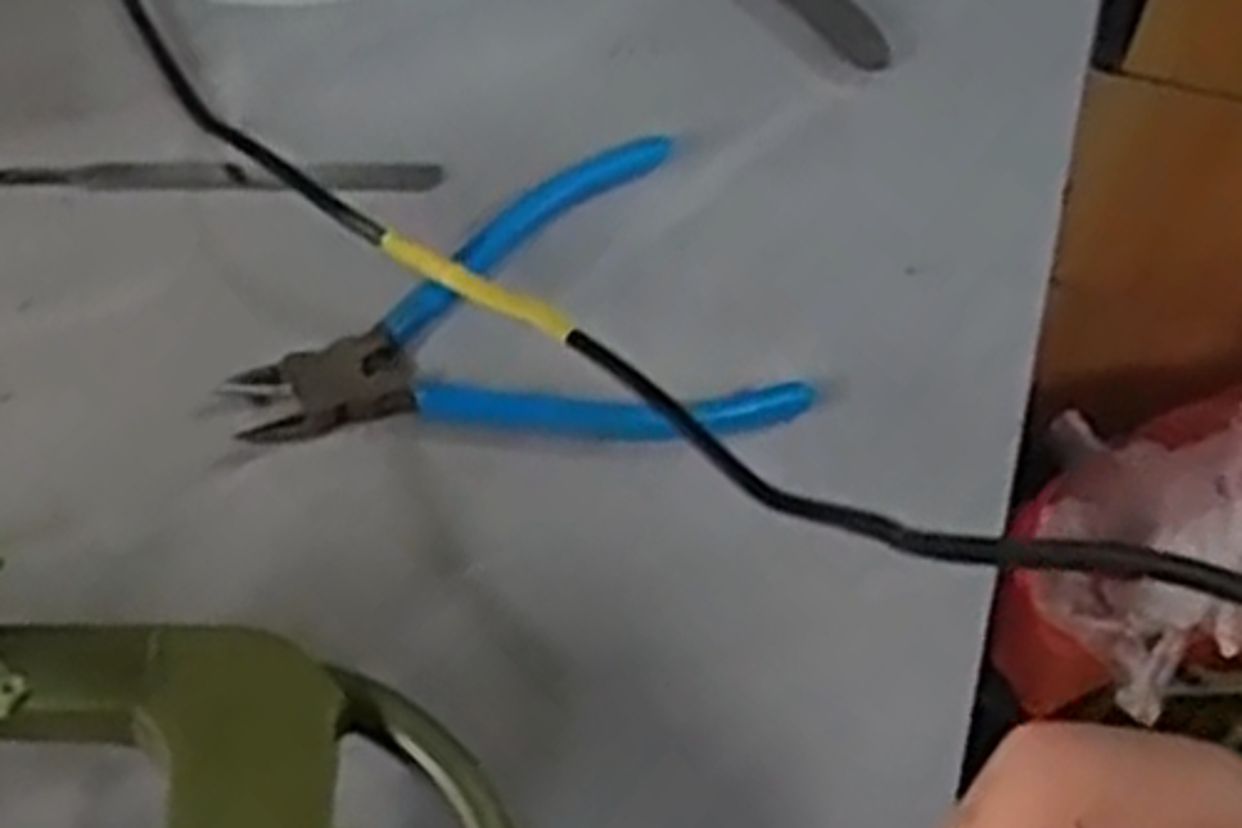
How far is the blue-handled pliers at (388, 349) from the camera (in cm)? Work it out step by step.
Edge pixels: (224, 402), (675, 141)
Physical size across the view ~ 14.3 cm
Size in pixels = sqrt((675 - 224)**2 + (402 - 141)**2) = 521 px
Focal length ~ 1740 px
Depth = focal length * physical size / size in pixels = 1740 * 14.3 / 521 = 47.8 cm
